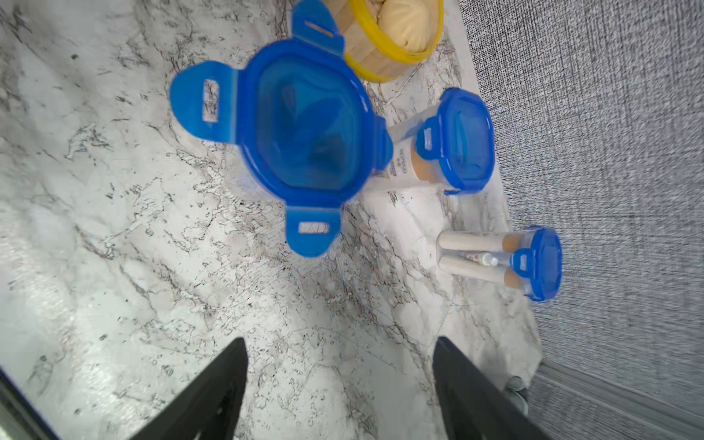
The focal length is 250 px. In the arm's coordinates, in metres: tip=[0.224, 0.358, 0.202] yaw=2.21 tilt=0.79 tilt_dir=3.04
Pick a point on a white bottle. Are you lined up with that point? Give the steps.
White bottle: pixel (403, 167)
Going straight down, the gripper lands at: (241, 280)
Gap right in the image ≈ 0.130 m
Gap up in the image ≈ 0.108 m
Image right, in the arm's axes = (cos(yaw), sin(yaw)) = (cos(2.21), sin(2.21)) = (-0.597, 0.803)
Image up, in the arm's axes = (-sin(yaw), cos(yaw)) = (-0.803, -0.597)
Move = gap right × image right + gap up × image up = 0.130 × (-0.597, 0.803) + 0.108 × (-0.803, -0.597) = (-0.164, 0.040) m
New position = tip + move = (0.224, 0.358) + (-0.164, 0.040) = (0.060, 0.398) m
Distance to move = √((-0.164)² + 0.040²) = 0.169 m
Lined up (within 0.02 m)? 0.169 ≥ 0.02, so no
